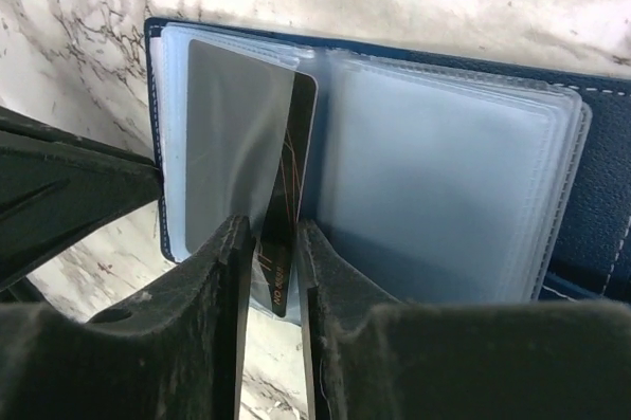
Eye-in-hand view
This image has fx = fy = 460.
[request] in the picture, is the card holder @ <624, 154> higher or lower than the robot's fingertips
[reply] Higher
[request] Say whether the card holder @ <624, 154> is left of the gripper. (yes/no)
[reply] No
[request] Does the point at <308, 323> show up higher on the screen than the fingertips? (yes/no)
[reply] No
